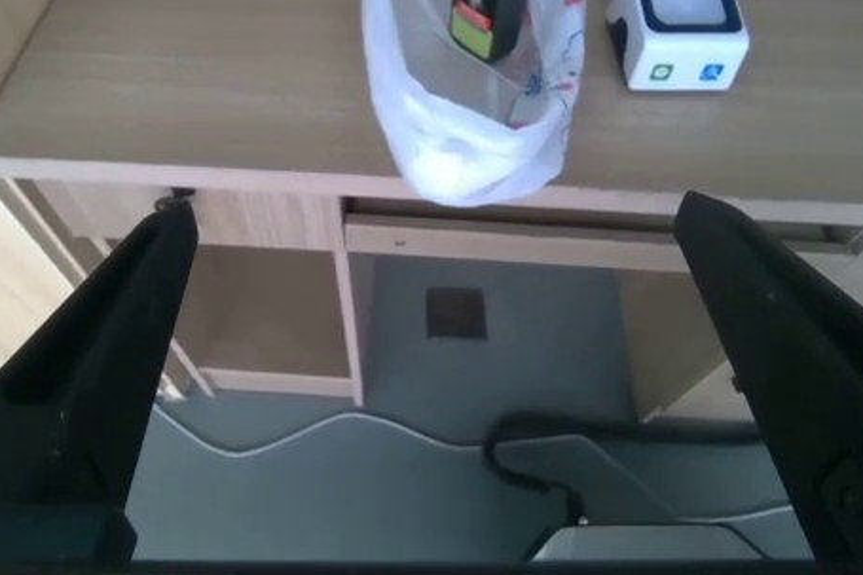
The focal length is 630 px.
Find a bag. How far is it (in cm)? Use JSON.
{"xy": [475, 118], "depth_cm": 41.2}
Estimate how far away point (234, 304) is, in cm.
106.3
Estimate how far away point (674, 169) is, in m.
0.499
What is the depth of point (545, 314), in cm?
119.8
